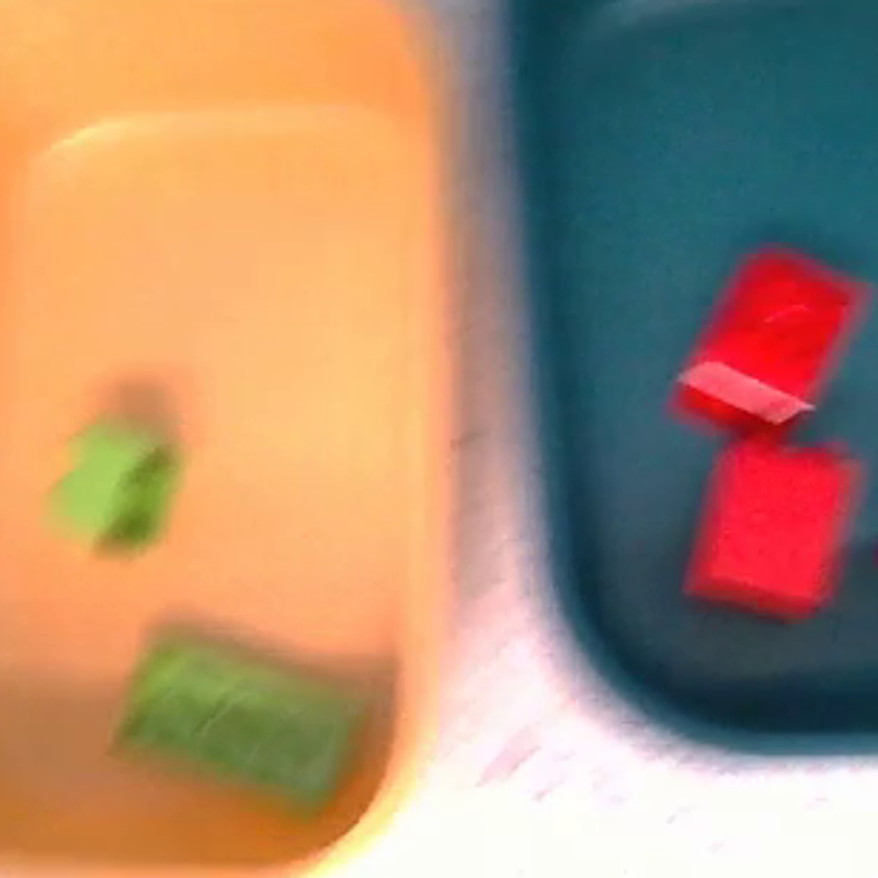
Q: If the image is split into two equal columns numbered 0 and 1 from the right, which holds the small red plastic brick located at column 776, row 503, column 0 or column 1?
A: Column 0
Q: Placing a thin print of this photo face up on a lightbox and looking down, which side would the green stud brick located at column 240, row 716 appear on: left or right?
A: Left
